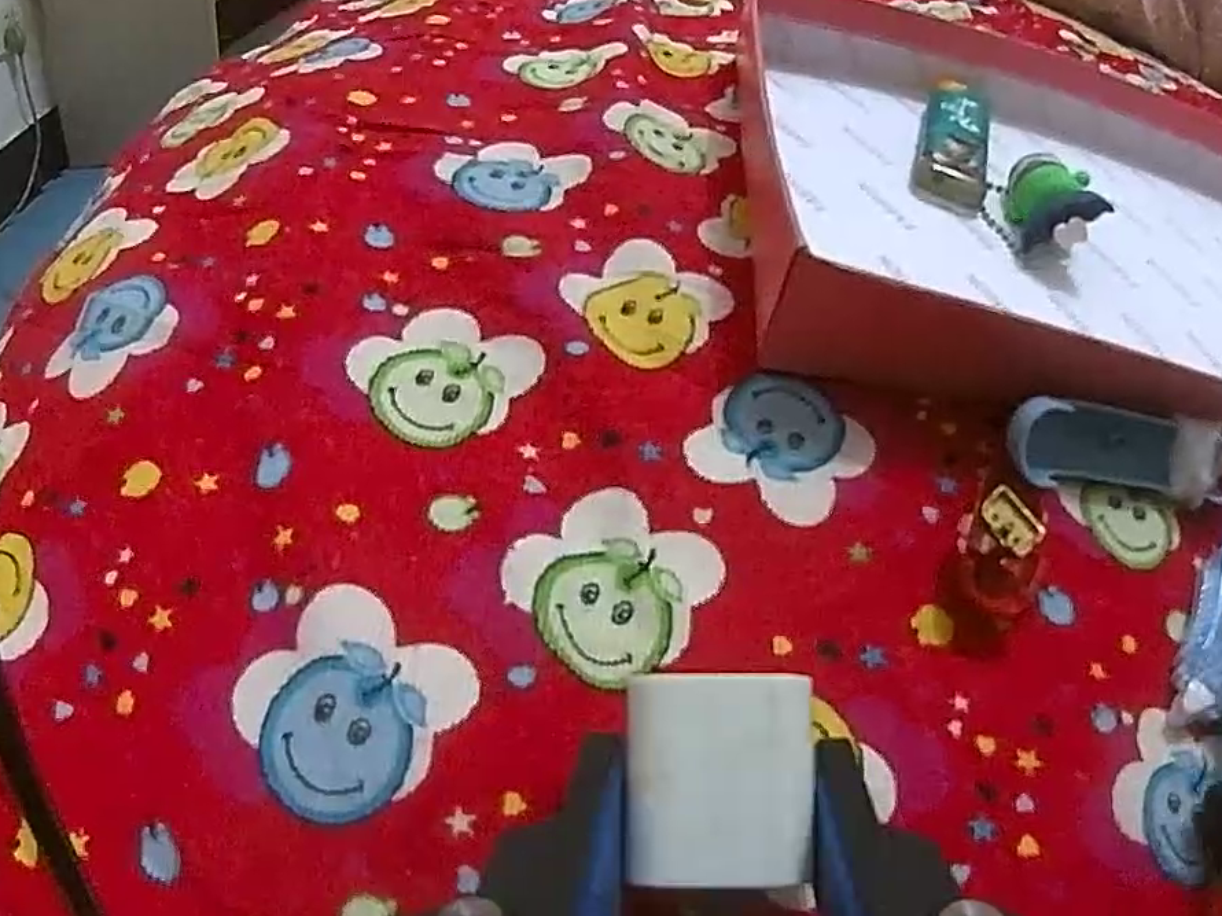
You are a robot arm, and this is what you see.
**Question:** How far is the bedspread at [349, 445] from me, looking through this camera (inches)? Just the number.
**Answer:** 6.0

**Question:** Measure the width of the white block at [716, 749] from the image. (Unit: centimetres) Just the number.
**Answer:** 2.4

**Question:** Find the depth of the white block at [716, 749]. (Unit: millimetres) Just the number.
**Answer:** 108

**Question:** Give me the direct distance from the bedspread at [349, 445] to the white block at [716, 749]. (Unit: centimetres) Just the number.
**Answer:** 9.5

